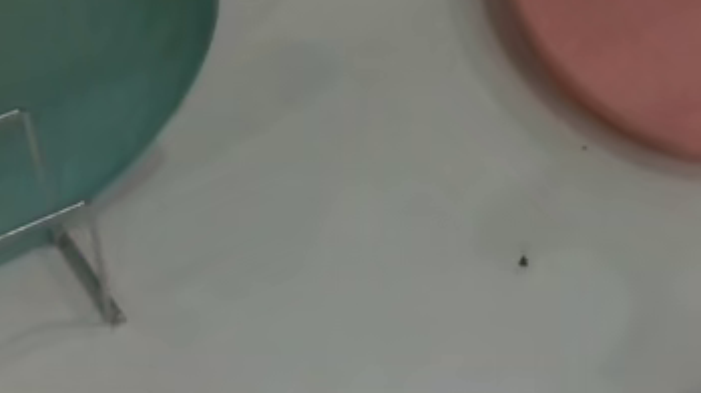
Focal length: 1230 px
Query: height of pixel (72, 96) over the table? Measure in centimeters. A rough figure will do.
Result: roughly 6 centimetres
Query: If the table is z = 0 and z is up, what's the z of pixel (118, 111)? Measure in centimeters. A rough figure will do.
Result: roughly 5 centimetres
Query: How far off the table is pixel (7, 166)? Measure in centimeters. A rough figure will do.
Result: roughly 3 centimetres
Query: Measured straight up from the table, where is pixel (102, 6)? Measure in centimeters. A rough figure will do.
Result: roughly 10 centimetres
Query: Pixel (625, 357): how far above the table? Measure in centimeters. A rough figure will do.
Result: roughly 0 centimetres
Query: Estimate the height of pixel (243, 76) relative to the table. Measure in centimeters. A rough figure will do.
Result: roughly 0 centimetres
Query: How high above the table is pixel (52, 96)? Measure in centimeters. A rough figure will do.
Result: roughly 6 centimetres
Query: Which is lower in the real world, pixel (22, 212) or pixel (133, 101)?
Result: pixel (22, 212)
